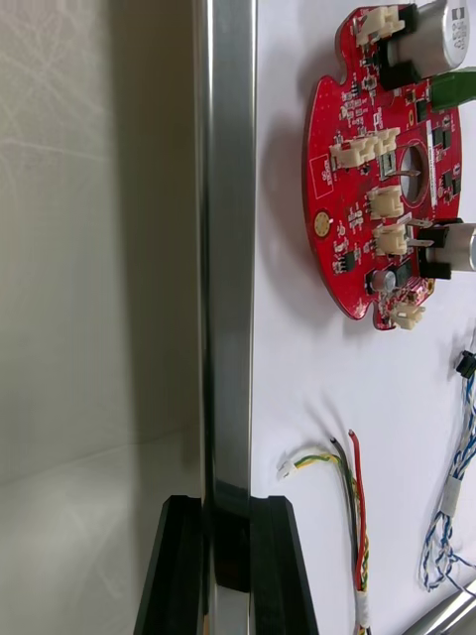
The distance from the camera to the round red circuit board seen at [382, 168] is 15 cm.
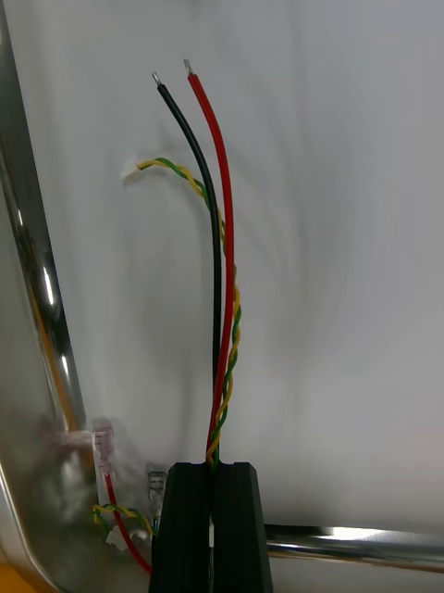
The distance from the camera to pixel [37, 54] is 10 cm.
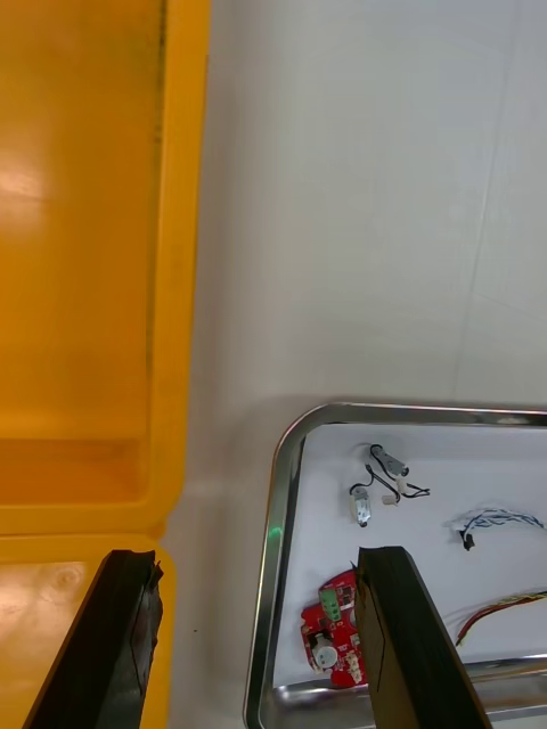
The distance from the camera to pixel [500, 204] is 29 cm.
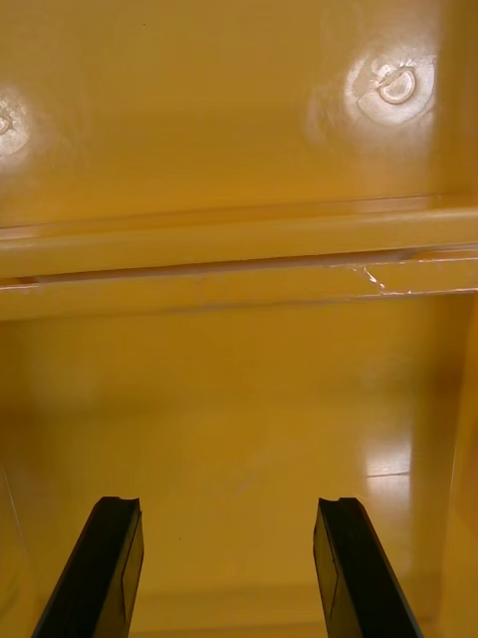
The distance from the camera to pixel [216, 30] is 19 cm.
